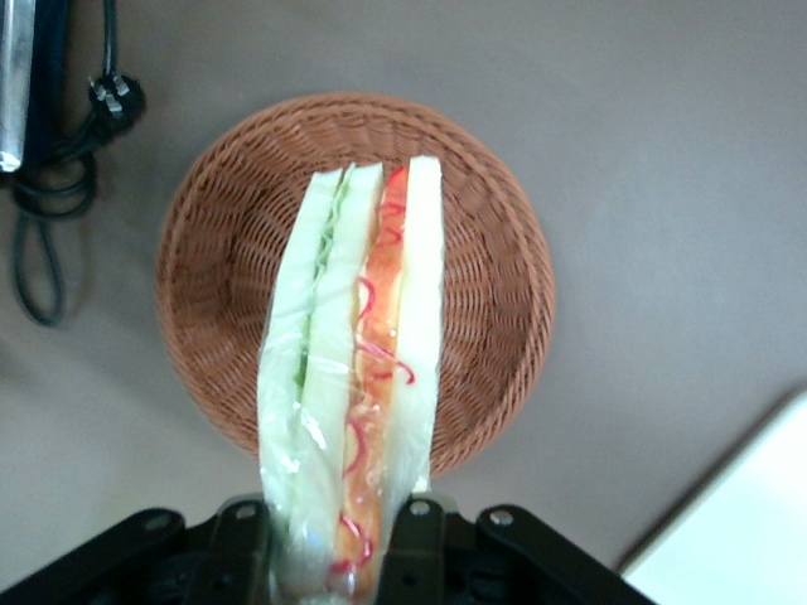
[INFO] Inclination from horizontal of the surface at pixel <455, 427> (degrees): 62
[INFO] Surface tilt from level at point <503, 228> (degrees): 66
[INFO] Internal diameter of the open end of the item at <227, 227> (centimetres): 26.5
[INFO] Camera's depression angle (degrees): 76
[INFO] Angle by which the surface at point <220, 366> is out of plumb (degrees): 34
